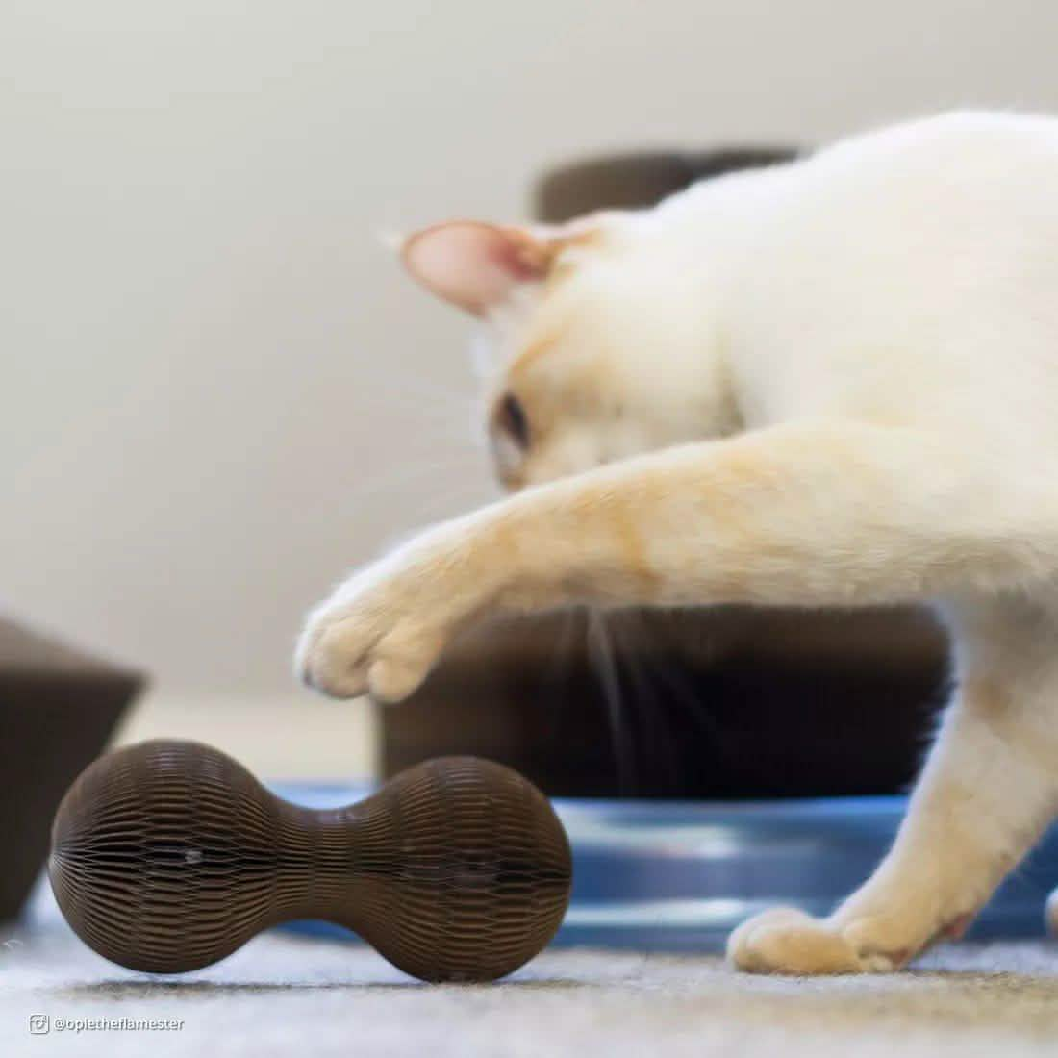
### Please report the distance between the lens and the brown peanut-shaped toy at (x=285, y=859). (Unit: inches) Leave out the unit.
23.6

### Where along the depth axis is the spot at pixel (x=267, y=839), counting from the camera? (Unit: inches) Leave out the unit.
23.4

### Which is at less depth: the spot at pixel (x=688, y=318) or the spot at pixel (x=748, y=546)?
spot at pixel (x=748, y=546)

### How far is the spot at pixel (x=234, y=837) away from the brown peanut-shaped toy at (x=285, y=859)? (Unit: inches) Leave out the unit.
0.8

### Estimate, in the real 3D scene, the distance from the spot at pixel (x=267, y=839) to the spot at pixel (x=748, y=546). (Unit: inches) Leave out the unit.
6.0

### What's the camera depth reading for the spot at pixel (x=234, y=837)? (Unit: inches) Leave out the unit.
23.0

